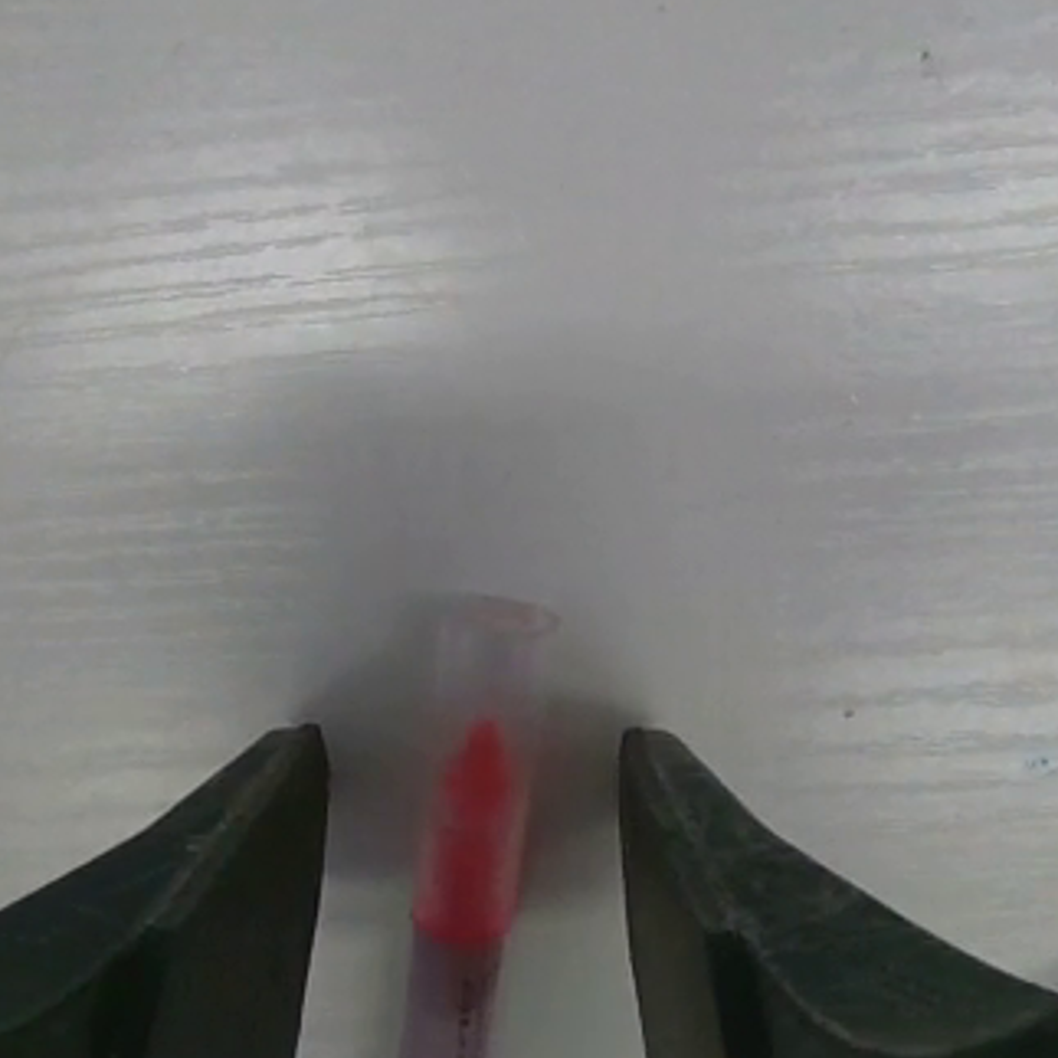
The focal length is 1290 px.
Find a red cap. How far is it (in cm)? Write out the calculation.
Location: (479, 817)
Endpoints: (431, 824), (518, 839)
Apparent size = √((518 − 431)² + (839 − 824)²) = 88 px
Actual size ≈ 1.0 cm
Distance = focal length × actual size ÷ apparent size = 1290 × 1.0 ÷ 88 = 14.7 cm
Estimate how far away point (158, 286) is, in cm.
13.4
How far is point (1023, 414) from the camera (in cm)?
13.7
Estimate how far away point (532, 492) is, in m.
0.14
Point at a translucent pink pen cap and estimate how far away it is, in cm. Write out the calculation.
Location: (486, 663)
Endpoints: (452, 944), (499, 600)
Apparent size = √((499 − 452)² + (944 − 600)²) = 347 px
Actual size ≈ 4.2 cm
Distance = focal length × actual size ÷ apparent size = 1290 × 4.2 ÷ 347 = 15.6 cm
